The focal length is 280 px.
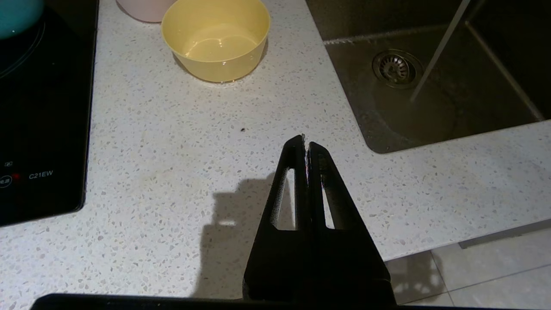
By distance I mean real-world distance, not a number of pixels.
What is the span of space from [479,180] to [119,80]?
408mm

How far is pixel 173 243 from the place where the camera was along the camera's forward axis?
25.0 cm

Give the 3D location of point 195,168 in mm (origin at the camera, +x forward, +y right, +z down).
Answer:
(279, -81, 10)

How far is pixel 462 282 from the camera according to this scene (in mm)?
944

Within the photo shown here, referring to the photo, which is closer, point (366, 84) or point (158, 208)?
point (158, 208)

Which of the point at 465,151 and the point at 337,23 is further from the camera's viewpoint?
the point at 337,23

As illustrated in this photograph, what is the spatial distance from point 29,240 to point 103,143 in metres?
0.106

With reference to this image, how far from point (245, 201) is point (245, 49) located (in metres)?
0.191

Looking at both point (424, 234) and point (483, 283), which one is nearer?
point (424, 234)

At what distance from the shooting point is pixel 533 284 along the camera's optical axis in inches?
36.81

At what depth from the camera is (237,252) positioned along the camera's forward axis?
9.78 inches

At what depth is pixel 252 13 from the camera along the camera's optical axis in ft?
1.080

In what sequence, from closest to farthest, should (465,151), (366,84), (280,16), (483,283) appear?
(465,151) → (280,16) → (366,84) → (483,283)

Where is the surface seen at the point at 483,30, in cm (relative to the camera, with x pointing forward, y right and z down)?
(64.7, 48.4, -30.0)

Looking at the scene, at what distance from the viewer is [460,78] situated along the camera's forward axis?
1.987ft

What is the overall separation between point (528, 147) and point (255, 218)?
307 mm

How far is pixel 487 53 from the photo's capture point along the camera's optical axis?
0.640 metres

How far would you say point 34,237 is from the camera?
0.249 metres

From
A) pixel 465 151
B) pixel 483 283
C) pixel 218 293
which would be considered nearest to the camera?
pixel 218 293

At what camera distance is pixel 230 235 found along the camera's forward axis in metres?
0.254

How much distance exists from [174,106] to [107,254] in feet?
0.525

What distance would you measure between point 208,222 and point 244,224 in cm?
3.3

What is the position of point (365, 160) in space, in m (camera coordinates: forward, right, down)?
(0.291, 0.093, 0.002)
